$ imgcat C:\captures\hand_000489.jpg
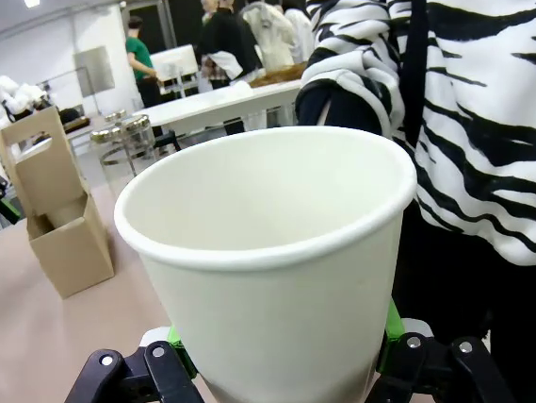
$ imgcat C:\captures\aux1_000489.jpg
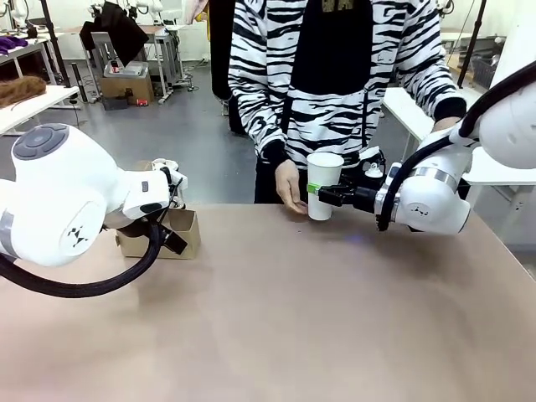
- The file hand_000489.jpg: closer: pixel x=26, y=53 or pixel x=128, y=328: pixel x=128, y=328
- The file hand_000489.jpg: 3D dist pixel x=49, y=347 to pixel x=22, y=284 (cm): 18.7
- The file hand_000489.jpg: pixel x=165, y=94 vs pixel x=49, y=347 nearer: pixel x=49, y=347
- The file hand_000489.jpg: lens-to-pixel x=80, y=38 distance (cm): 502.3
